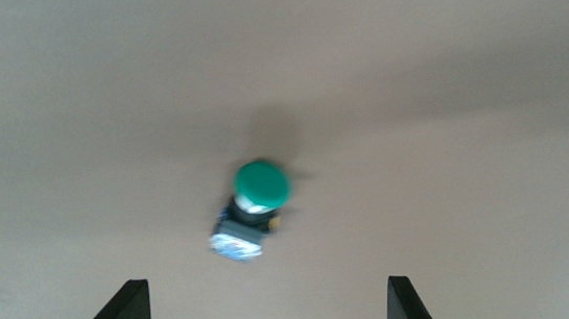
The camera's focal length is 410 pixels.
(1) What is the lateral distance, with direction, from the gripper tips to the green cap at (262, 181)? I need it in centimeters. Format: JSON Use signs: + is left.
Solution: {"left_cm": 1.3}
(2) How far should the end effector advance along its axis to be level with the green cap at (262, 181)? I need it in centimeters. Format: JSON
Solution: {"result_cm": 11.1}
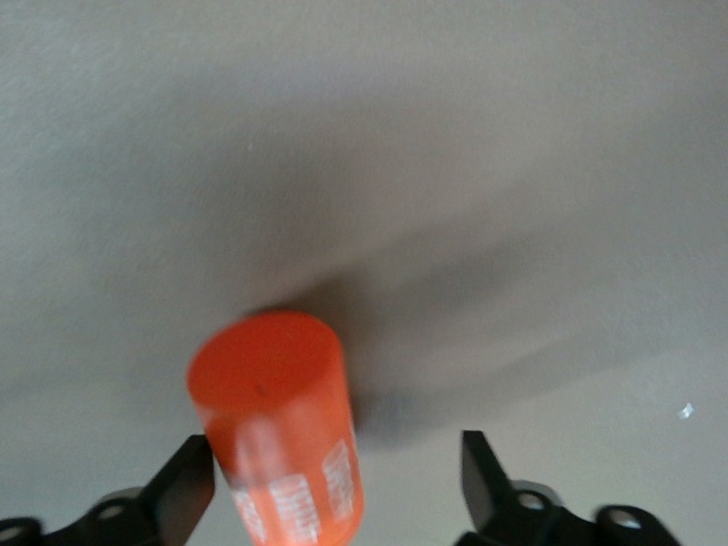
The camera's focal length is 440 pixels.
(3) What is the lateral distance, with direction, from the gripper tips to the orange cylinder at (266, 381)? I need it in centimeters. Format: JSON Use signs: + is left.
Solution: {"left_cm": 1.7}
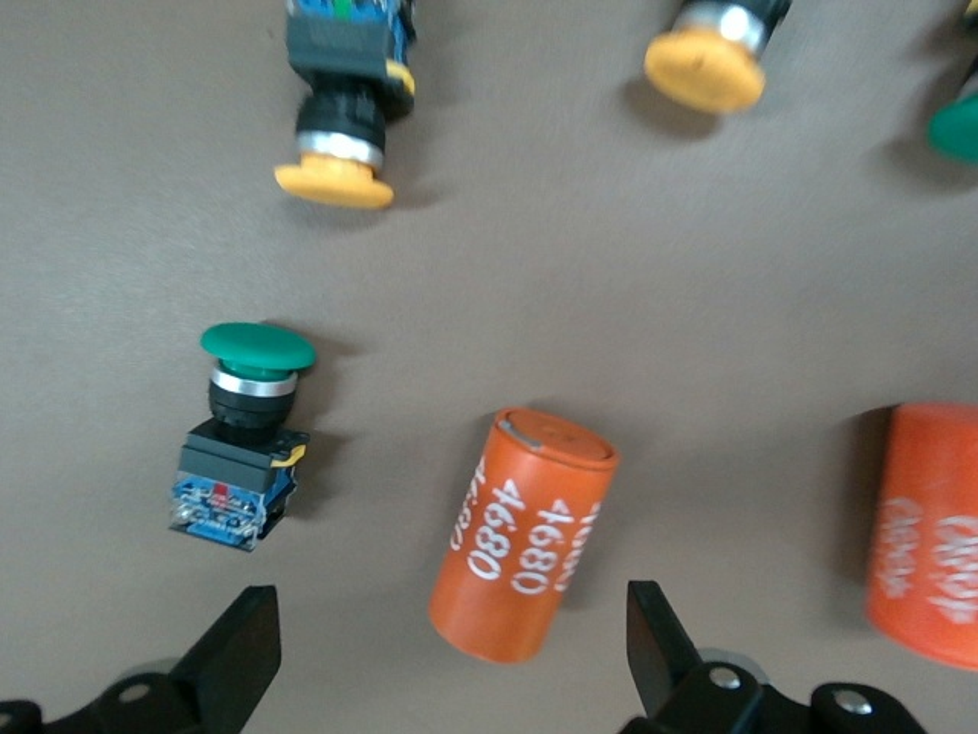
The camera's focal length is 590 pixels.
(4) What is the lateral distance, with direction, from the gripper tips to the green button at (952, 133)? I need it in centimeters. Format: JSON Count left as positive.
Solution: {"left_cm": -16.0}
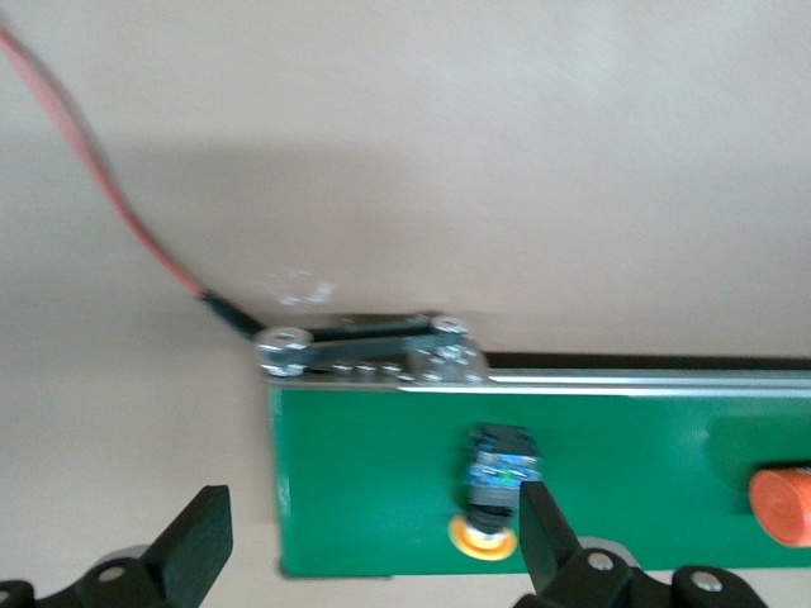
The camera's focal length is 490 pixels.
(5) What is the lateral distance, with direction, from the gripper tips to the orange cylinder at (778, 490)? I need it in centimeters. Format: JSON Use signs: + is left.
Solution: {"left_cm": -24.9}
